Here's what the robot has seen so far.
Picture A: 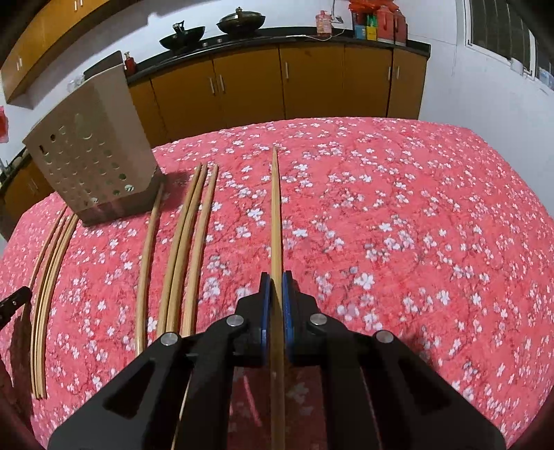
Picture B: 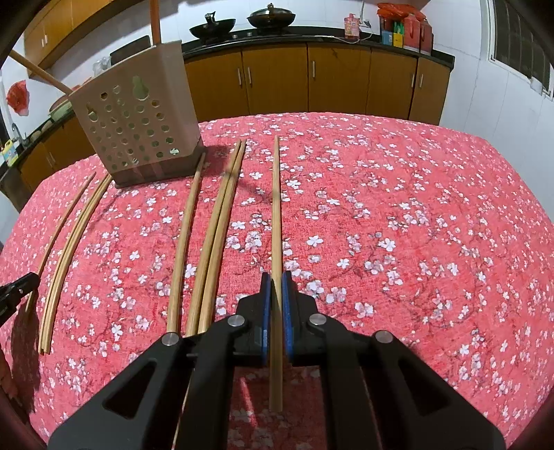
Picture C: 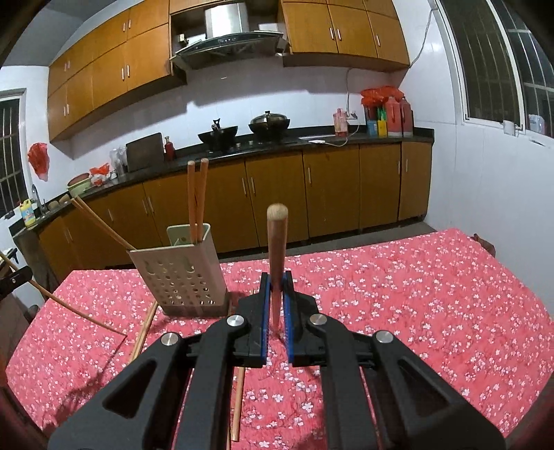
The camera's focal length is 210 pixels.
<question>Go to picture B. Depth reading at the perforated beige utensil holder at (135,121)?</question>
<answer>roughly 0.160 meters</answer>
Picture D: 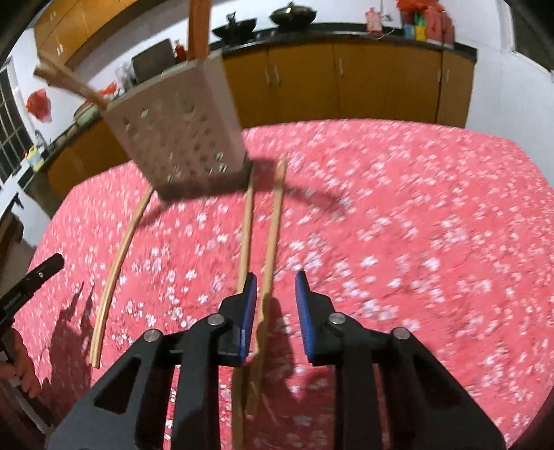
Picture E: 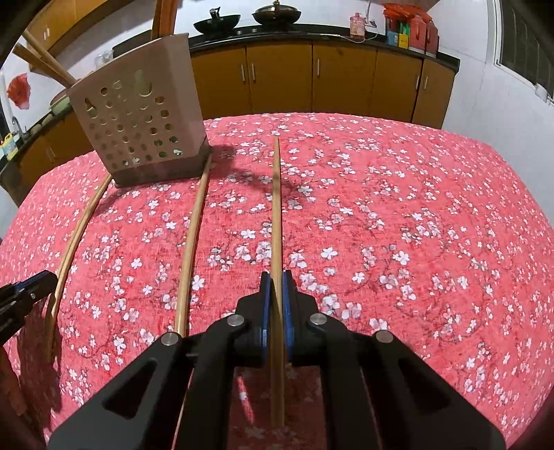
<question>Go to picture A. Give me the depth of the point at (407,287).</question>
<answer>roughly 0.119 meters</answer>
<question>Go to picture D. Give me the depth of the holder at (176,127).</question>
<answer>roughly 0.173 meters</answer>
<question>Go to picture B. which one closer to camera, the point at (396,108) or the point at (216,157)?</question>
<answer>the point at (216,157)</answer>
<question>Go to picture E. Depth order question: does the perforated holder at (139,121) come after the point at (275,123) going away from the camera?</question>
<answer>nope</answer>
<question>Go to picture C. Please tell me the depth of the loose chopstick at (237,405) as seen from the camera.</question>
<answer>roughly 0.183 meters</answer>
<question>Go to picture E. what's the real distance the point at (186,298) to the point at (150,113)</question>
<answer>roughly 0.160 meters</answer>
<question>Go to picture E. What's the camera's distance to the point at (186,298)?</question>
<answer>roughly 0.125 meters</answer>
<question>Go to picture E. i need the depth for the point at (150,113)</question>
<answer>roughly 0.148 meters</answer>
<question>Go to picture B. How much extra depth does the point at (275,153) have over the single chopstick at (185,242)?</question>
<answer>roughly 0.077 meters</answer>
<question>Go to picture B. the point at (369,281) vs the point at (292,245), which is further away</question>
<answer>the point at (292,245)</answer>
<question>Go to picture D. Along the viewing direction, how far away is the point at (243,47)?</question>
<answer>roughly 0.891 meters</answer>
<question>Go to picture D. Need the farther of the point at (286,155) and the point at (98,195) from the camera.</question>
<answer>the point at (98,195)</answer>
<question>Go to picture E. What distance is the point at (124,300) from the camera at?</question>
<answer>roughly 0.122 meters</answer>
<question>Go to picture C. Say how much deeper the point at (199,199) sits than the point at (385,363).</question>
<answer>roughly 0.171 meters</answer>
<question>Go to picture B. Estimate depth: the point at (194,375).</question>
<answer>roughly 0.050 meters</answer>
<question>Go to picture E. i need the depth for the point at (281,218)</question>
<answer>roughly 0.167 meters</answer>
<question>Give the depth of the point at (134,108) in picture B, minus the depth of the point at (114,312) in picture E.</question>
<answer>0.032 meters</answer>
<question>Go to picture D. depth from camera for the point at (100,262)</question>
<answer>roughly 0.206 meters</answer>
